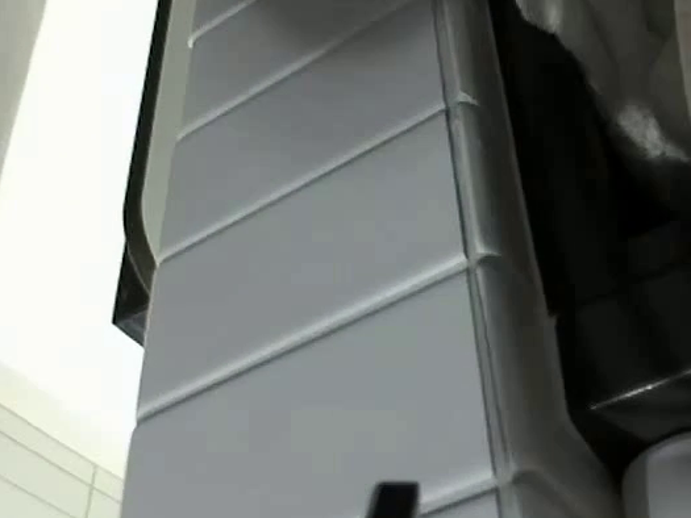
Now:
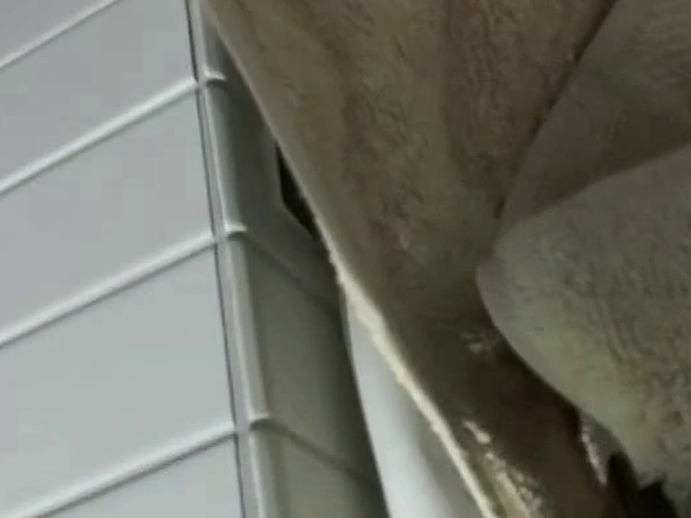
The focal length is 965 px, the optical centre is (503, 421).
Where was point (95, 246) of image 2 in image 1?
[330, 473]
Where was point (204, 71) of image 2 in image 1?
[477, 248]
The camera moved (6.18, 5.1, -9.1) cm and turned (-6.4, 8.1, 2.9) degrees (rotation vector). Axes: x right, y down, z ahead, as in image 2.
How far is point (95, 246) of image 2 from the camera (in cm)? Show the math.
Match in image 1: (330, 473)
Lens distortion: small
Corrected for the turn = (330, 473) rotated by (6.4, -8.1, -2.9) degrees = (185, 377)
Shift in y = 377 - 246 = 131 px
Pixels from centre = 377 - 421 = -44 px
Depth = (focal length * move down - pixels from centre * move ahead) / shift = (965 * 5.1 - (-44) * (-9.1)) / 131 = (4921.5 - 400.4) / 131 = 4521.1 / 131 = 34.5 cm
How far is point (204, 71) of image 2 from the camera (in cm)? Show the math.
Match in image 1: (477, 248)
Lens distortion: small
Corrected for the turn = (477, 248) rotated by (6.4, -8.1, -2.9) degrees = (324, 136)
Shift in x = 324 - 204 = 120 px
Pixels from centre = 324 - 503 = -179 px
Depth = (focal length * move right - pixels from centre * move ahead) / shift = (965 * 6.18 - (-179) * (-9.1)) / 120 = (5963.7 - 1628.9) / 120 = 4334.8 / 120 = 36.1 cm
